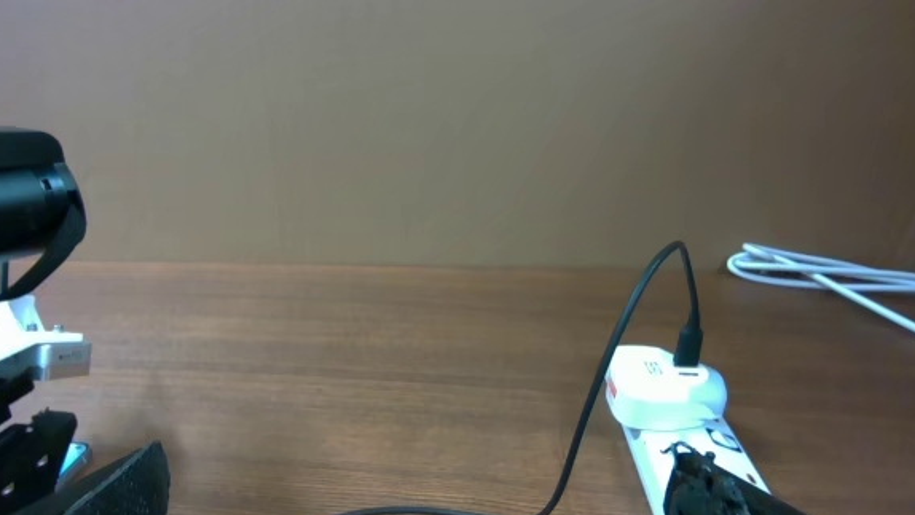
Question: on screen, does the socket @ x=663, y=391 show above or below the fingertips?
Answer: above

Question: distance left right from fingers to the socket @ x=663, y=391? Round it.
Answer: right by 0.15 m

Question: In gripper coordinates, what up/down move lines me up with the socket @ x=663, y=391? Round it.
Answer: down by 0.13 m

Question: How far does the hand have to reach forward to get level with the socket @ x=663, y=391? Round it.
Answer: 0.20 m

